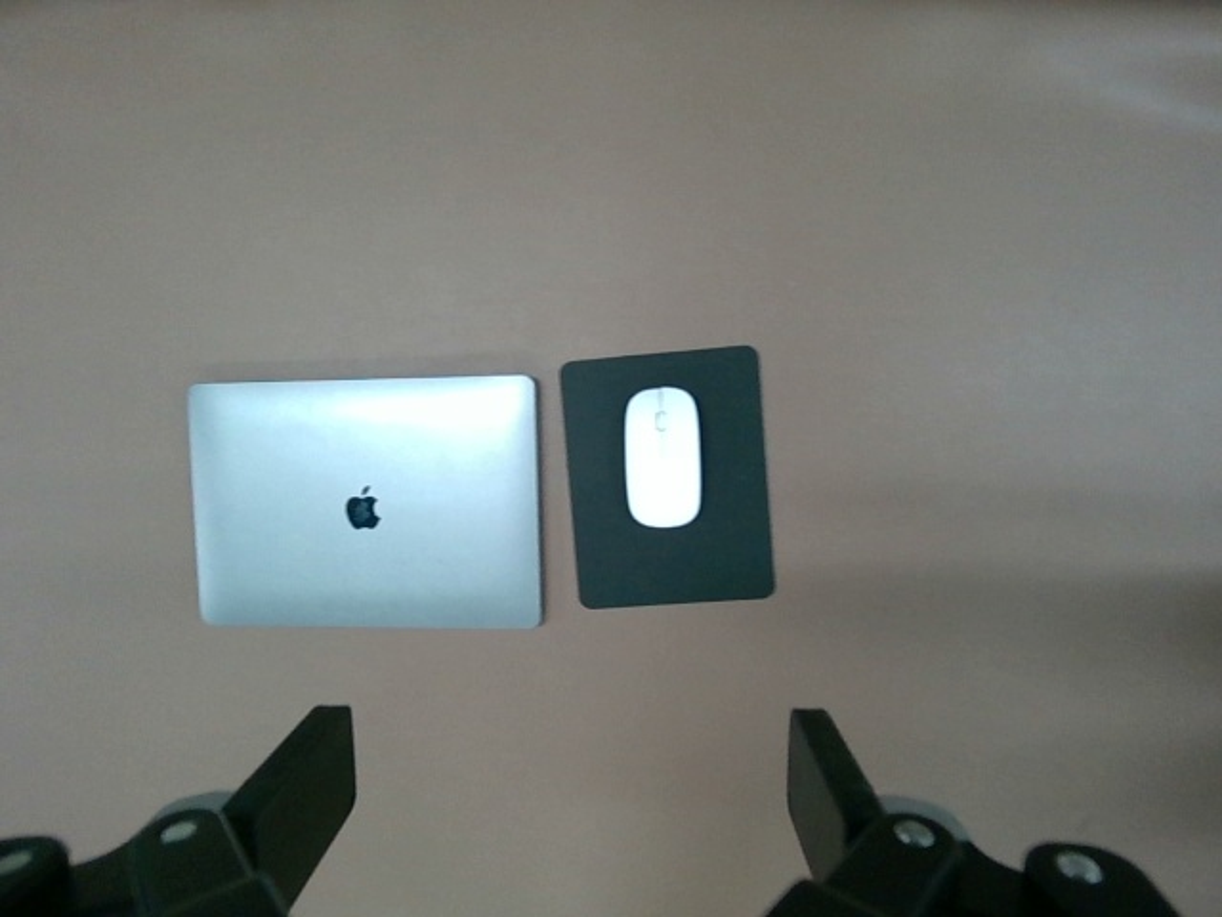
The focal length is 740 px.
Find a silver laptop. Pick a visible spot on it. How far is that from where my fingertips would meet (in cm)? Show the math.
Where the fingertips would meet: at (570, 746), depth ≈ 16.4 cm
Silver laptop: at (363, 501), depth ≈ 62.8 cm
Ahead = object depth - fingertip depth = 62.8 - 16.4 = 46.4 cm
Right of the fingertips ≈ -20.5 cm
Down from the fingertips ≈ -3.3 cm
Straight-line distance = √(ahead² + right² + down²) = √(46.4² + (-20.5)² + (-3.3)²) = 50.8 cm
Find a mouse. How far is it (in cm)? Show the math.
Location: (659, 419)
Edges: (663, 386), (663, 528)
Span in the image = 528 - 386 = 142 px
Real span ≈ 11.4 cm
Depth = focal length · real span / span in the image = 740 · 11.4 / 142 = 59.4 cm
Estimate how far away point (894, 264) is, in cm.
58.9
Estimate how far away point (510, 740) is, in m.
0.638
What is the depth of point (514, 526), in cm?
61.9
